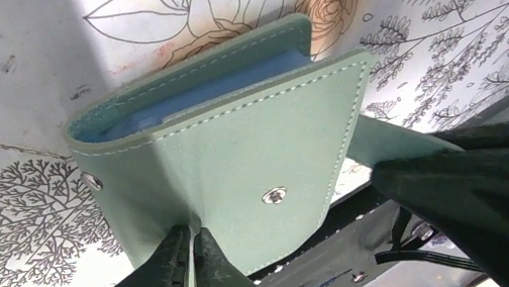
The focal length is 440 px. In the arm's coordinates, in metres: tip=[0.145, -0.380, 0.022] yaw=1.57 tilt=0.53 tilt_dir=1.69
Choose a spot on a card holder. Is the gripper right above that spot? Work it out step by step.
Card holder: at (220, 162)
Going straight down, the gripper lands at: (172, 210)
Gap right in the picture ~ 0.009 m
Gap up in the picture ~ 0.035 m
Picture right, in the arm's axes = (cos(yaw), sin(yaw)) = (cos(1.57), sin(1.57)) = (0.001, 1.000)
Picture up, in the arm's axes = (-sin(yaw), cos(yaw)) = (-1.000, 0.001)
Move = gap right * picture right + gap up * picture up = 0.009 * (0.001, 1.000) + 0.035 * (-1.000, 0.001) = (-0.035, 0.009) m
New position = tip + move = (0.145, -0.380) + (-0.035, 0.009) = (0.110, -0.371) m
Distance to move = sqrt((-0.035)**2 + 0.009**2) = 0.036 m
Lined up (within 0.02 m)? 0.036 >= 0.02, so no
